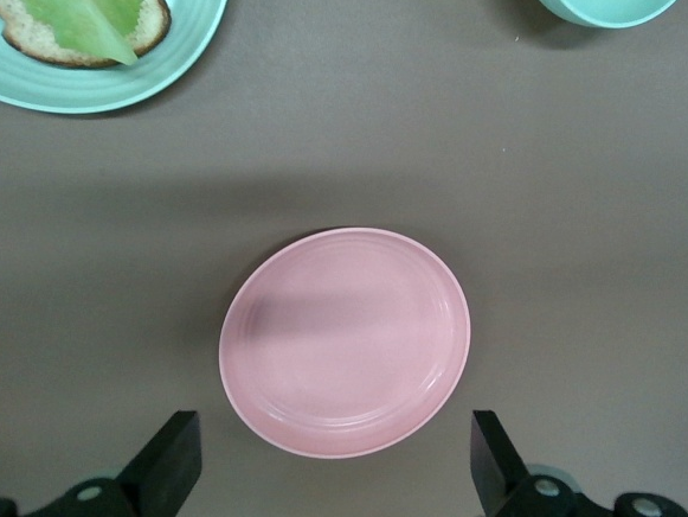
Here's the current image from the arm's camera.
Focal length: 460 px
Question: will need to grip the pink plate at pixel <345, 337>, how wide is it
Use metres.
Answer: 0.196 metres

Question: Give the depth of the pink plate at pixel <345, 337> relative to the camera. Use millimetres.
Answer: 378 millimetres

